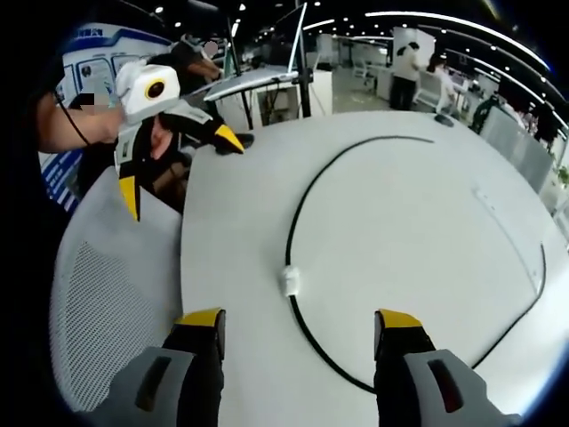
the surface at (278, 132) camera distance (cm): 46.5
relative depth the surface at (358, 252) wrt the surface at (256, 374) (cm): 8.2
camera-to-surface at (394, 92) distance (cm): 232.6
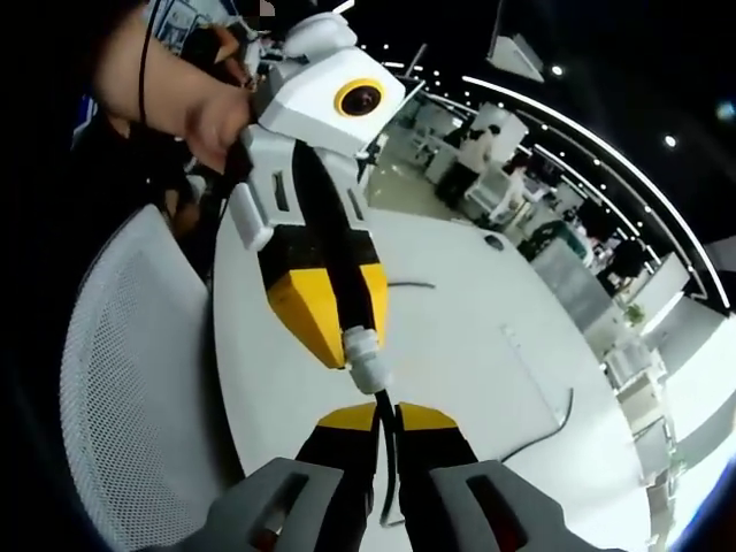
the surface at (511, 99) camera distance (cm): 351.4
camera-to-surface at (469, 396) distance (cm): 36.7
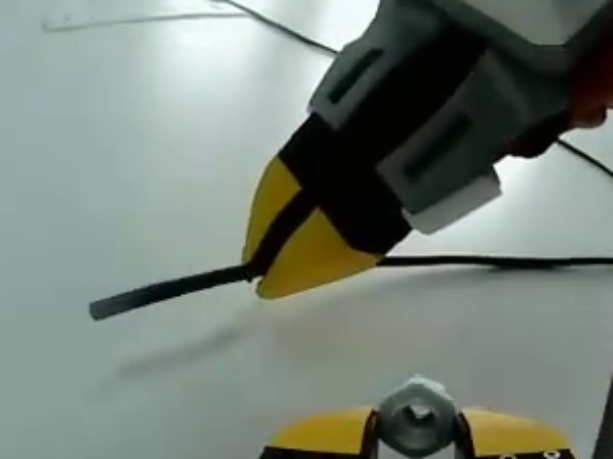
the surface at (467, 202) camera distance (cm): 13.1
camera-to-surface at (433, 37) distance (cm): 13.4
